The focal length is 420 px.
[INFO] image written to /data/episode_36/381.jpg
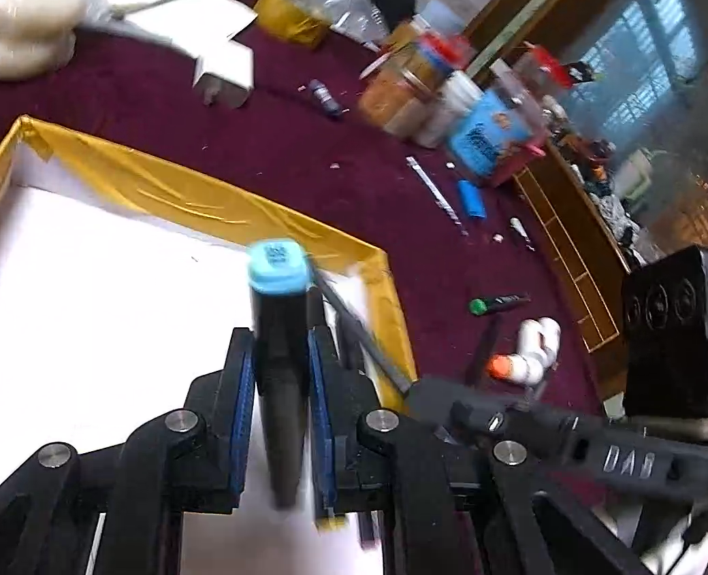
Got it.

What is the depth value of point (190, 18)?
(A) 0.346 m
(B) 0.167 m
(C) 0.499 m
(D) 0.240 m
A
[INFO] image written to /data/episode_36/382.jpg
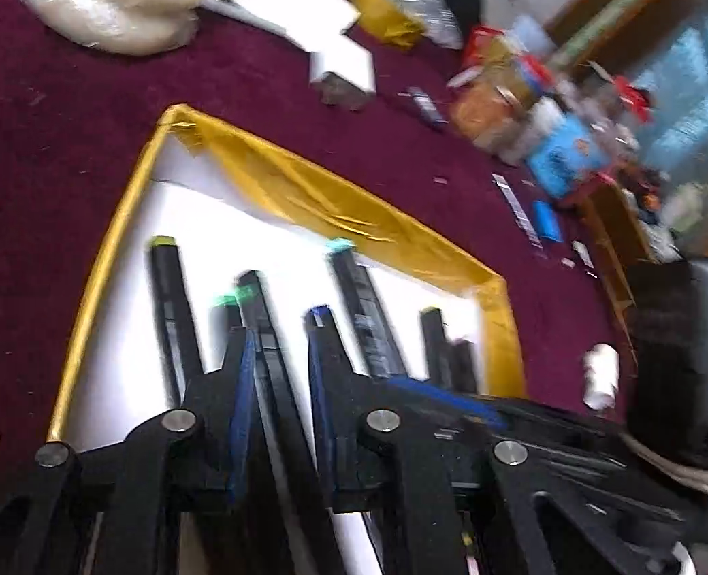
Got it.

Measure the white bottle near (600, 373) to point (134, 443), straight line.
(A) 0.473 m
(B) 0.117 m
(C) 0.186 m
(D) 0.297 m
A
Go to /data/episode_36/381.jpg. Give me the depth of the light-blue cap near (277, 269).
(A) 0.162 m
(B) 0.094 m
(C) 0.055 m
B
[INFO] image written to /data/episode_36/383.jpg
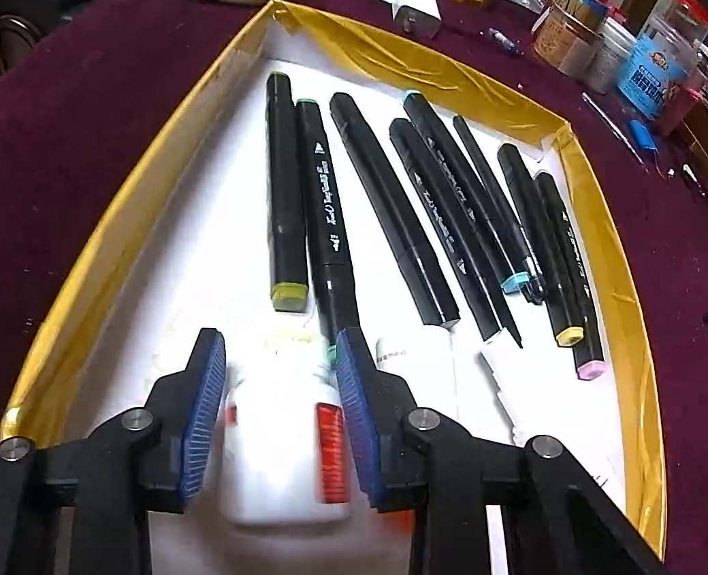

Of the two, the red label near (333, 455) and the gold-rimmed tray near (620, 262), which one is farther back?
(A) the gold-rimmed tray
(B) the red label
A
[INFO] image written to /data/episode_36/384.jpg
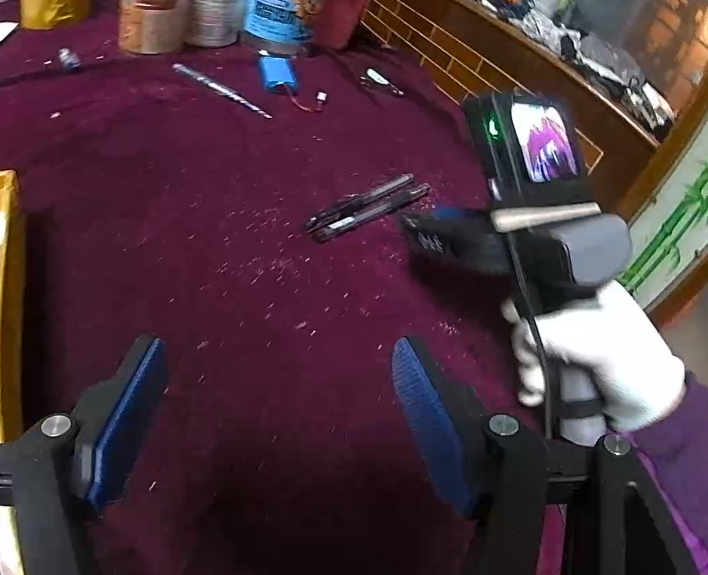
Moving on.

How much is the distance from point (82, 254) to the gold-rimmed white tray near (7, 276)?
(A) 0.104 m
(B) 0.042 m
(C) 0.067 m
C
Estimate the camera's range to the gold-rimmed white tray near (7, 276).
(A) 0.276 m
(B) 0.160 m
B
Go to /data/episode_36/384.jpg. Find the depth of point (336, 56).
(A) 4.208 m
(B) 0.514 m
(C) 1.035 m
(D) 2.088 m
B
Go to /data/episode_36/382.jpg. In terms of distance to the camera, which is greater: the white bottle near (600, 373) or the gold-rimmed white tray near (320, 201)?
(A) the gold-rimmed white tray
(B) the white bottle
B
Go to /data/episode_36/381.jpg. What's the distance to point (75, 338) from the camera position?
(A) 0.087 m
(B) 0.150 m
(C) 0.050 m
B
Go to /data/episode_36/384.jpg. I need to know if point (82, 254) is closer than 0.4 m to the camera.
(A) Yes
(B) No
A
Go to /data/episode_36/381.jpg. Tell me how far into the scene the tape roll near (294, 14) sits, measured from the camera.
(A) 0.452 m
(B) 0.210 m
A
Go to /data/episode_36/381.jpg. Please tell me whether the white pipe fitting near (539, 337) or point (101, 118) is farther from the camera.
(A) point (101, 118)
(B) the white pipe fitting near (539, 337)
B
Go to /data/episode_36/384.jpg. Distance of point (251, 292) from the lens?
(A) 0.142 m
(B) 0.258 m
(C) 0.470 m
B
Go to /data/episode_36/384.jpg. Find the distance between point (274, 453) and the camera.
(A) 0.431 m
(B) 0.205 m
B
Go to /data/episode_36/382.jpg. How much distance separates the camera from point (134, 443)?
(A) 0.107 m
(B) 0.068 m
B
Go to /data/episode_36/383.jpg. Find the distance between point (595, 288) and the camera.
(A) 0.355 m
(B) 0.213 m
B
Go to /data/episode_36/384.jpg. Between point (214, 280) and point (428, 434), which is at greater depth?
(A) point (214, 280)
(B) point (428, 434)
A
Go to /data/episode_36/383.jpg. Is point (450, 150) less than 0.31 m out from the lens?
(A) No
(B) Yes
B
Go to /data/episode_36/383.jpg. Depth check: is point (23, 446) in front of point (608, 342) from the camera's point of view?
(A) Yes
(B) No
A
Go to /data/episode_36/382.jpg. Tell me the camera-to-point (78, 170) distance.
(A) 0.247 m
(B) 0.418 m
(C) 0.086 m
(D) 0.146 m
D
